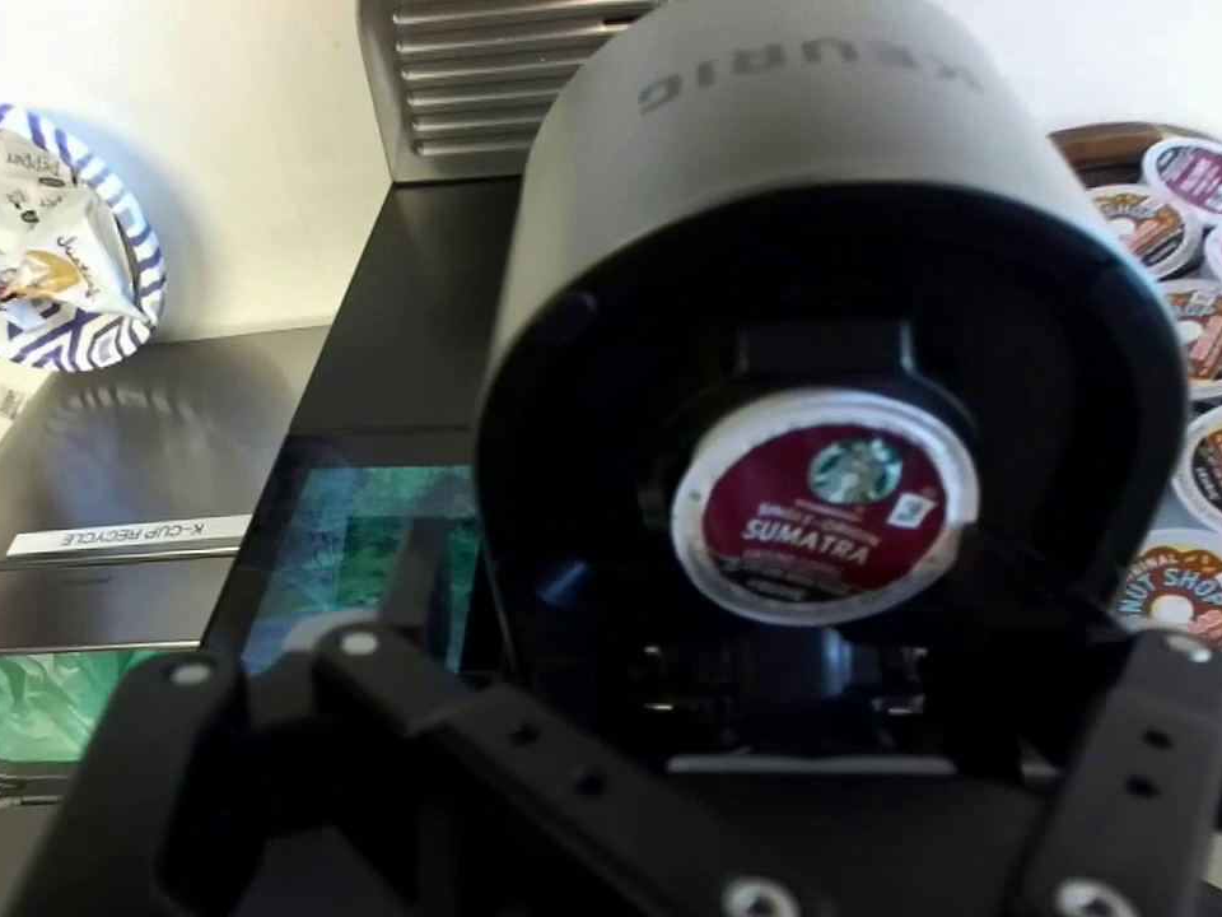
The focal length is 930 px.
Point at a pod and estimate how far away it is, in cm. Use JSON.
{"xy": [834, 510], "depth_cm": 15.7}
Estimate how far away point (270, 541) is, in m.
0.261
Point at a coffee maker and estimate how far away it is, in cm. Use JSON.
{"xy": [783, 139], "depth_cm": 13.8}
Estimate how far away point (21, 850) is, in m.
0.447
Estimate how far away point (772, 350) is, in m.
0.146
